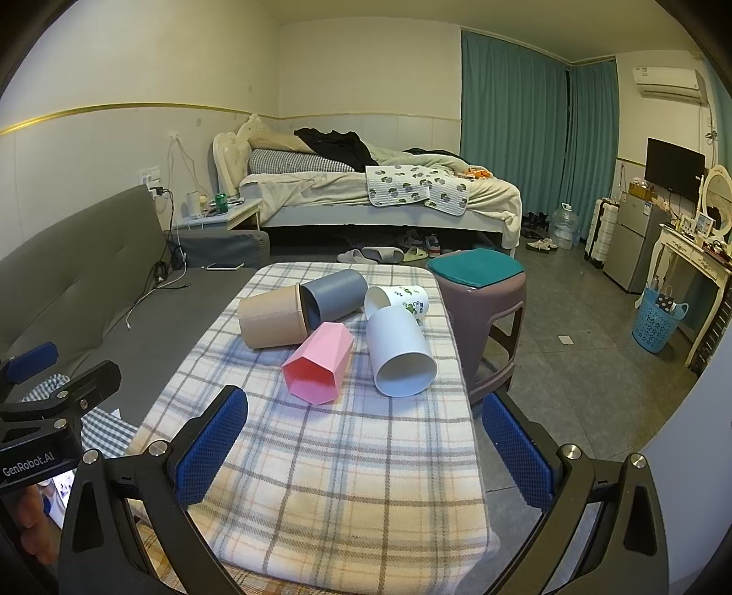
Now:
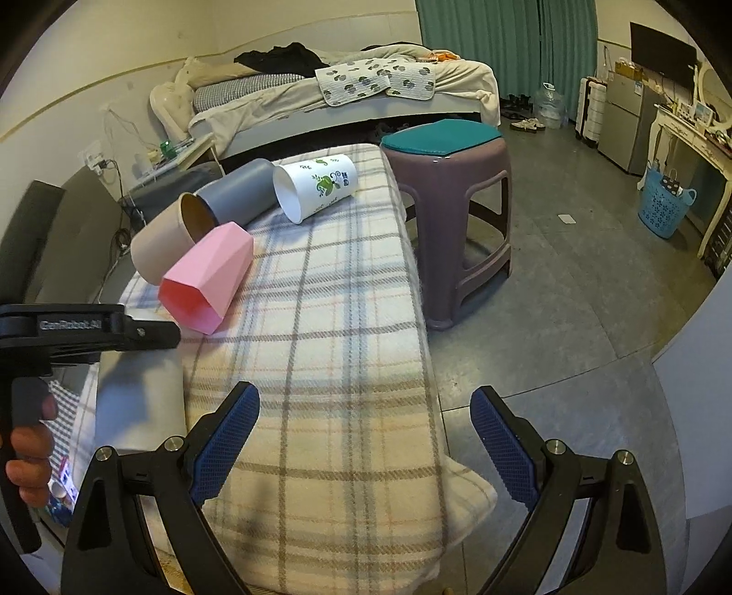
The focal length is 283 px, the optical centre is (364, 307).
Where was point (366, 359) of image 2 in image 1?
[441, 437]
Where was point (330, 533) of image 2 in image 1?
[419, 540]
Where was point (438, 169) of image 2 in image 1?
[471, 297]
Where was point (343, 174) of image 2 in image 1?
[421, 304]
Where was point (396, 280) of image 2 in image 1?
[456, 390]
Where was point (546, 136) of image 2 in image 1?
[557, 256]
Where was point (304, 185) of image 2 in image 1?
[397, 308]
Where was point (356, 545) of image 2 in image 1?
[436, 546]
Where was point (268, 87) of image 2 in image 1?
[320, 171]
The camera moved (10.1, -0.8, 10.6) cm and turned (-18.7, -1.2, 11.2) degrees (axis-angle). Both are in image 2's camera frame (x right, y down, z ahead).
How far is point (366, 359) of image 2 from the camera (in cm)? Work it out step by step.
In image 1: (441, 437)
Lens distortion: too large to triangulate
Depth by eye ~ 18.7 cm
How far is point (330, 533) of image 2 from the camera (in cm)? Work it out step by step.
In image 1: (419, 540)
Lens distortion: too large to triangulate
Depth by eye ~ 11.9 cm
